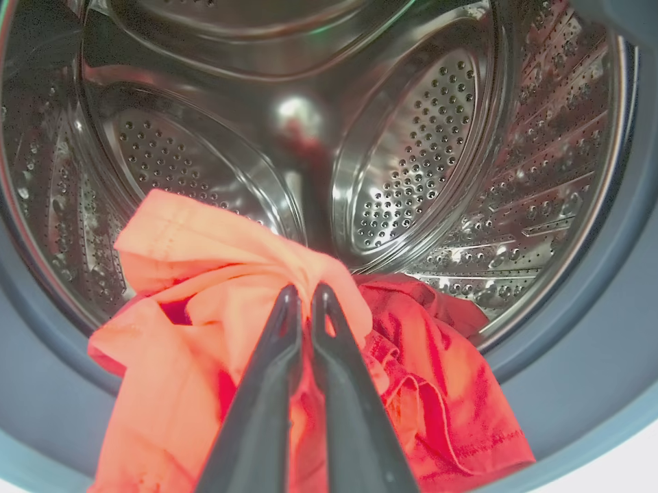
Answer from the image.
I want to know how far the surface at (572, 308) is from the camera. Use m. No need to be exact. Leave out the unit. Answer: 0.16
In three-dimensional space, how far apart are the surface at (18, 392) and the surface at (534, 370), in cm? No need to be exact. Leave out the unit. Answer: 26
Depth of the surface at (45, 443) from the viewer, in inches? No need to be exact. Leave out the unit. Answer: 6
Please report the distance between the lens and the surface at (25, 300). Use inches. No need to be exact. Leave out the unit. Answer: 7
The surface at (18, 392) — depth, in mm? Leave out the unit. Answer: 152
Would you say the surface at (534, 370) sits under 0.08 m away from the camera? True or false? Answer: false
